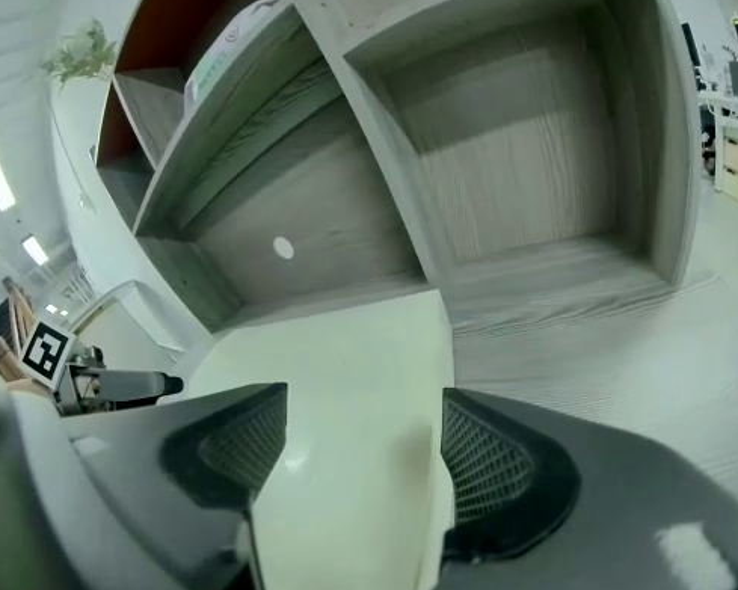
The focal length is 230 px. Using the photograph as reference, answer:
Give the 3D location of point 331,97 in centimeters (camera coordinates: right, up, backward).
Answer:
(-4.7, 24.8, -22.5)

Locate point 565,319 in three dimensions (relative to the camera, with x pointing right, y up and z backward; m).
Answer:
(0.186, -0.026, -0.179)

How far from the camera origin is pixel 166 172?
0.809ft

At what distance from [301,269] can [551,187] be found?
44.4cm

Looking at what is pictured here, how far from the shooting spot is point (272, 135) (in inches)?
10.89

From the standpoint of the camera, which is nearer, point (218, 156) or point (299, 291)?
point (218, 156)

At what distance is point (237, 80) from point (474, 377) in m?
0.372

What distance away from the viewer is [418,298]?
21.4 centimetres

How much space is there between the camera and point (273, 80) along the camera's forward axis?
0.637ft

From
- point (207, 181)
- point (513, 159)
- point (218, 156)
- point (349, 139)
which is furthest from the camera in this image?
point (207, 181)

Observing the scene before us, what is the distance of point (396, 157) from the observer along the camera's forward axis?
0.164 metres

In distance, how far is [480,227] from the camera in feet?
0.944

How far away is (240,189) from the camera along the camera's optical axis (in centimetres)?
36.9

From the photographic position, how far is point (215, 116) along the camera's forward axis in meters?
0.197

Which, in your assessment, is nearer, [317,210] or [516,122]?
[516,122]

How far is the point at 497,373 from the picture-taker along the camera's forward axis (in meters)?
0.182

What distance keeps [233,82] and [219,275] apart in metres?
0.537

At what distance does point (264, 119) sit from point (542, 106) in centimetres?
36.2

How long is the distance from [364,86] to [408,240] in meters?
0.226

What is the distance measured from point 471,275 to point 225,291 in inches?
24.88

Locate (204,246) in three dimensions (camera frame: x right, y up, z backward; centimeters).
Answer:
(-44.1, 12.4, -52.1)

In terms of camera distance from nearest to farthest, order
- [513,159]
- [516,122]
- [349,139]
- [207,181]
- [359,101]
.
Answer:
[359,101]
[516,122]
[513,159]
[349,139]
[207,181]

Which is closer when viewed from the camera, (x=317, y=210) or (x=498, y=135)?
(x=498, y=135)
